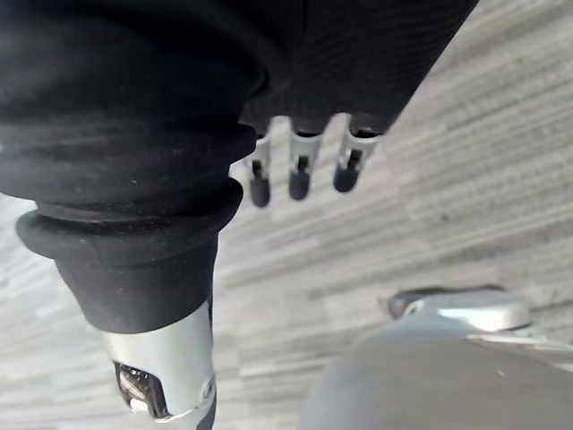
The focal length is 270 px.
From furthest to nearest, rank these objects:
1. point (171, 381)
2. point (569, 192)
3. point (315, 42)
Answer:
point (569, 192) → point (171, 381) → point (315, 42)

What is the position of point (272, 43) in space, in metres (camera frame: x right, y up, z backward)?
(-0.002, 0.049, -0.072)

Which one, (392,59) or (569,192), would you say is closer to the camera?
(392,59)

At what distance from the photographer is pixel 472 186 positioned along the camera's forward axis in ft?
1.546

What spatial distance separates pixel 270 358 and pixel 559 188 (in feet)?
2.019

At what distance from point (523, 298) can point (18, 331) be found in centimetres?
174.5

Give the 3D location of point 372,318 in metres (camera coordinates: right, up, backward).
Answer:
(0.179, -0.179, -0.523)

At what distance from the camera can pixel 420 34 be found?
0.098m

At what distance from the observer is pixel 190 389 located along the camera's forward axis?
132 millimetres

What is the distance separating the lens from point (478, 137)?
1.553ft

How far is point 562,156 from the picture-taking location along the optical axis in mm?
420

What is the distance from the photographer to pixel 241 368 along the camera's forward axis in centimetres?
64.5

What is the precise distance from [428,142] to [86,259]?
0.571m

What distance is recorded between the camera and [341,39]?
0.319 ft

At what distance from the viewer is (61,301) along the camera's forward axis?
1026mm

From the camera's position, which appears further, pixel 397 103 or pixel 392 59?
pixel 397 103

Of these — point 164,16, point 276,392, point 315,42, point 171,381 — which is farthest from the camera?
point 276,392

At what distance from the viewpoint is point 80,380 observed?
921 millimetres

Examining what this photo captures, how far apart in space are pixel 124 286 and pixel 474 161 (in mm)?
566

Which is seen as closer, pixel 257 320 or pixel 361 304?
pixel 361 304

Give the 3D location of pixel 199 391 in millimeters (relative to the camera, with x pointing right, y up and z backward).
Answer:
(-40, -84, -137)

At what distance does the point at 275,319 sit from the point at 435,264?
1.142 feet

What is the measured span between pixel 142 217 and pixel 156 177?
0.044ft
